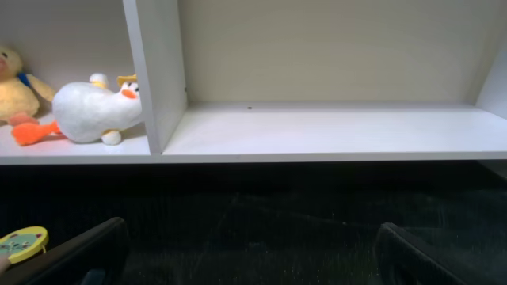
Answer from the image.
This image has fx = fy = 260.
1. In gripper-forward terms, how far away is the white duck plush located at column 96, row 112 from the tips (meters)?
around 0.215 m
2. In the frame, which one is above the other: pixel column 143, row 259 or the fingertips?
the fingertips
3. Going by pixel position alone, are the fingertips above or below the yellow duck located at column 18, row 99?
below
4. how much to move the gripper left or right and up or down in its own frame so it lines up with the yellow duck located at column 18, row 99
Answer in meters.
left 0.343 m, down 0.044 m
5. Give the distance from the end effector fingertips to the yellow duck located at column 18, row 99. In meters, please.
around 0.444 m
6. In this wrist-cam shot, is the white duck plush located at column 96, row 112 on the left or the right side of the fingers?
left
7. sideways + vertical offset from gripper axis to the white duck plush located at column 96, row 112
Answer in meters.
left 0.191 m, down 0.038 m
